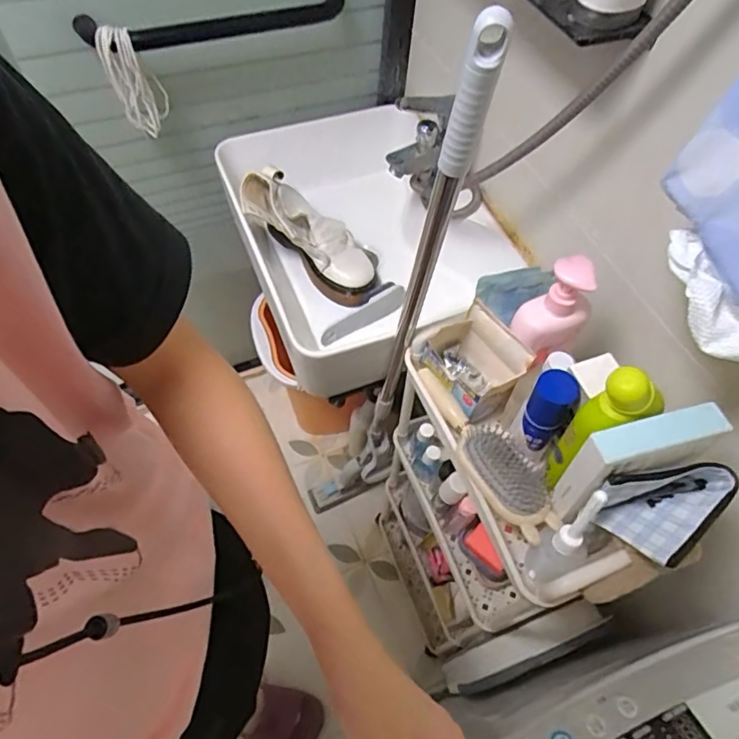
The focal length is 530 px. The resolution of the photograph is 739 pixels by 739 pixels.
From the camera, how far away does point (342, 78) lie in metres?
0.87

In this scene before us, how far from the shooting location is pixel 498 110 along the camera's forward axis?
2.493 ft

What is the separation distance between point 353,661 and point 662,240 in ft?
1.85

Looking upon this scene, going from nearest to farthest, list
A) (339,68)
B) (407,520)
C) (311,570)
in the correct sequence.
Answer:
(311,570) < (339,68) < (407,520)

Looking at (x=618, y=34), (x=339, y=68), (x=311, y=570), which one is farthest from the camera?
(x=339, y=68)

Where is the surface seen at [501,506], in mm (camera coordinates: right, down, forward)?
(138, 143, 555)

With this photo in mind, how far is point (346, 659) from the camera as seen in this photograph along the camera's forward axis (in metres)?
0.31

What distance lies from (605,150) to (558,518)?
1.392ft

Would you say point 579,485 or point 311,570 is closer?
point 311,570

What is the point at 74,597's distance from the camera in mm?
309

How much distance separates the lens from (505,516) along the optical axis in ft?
1.81

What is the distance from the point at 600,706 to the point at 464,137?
50.4cm

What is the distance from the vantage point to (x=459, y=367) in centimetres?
69.6

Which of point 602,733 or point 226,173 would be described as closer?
point 602,733

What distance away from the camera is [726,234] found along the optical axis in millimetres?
374

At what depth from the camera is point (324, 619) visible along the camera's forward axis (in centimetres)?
32.2

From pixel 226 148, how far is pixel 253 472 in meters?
0.71

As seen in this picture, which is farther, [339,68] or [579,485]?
[339,68]

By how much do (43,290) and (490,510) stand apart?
1.512 ft

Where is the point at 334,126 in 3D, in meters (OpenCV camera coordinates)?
(-0.059, -0.410, 0.897)

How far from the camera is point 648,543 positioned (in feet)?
1.52

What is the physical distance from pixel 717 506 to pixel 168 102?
0.85 m

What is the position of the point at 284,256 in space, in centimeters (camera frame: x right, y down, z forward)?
(-14.6, -19.5, 91.9)
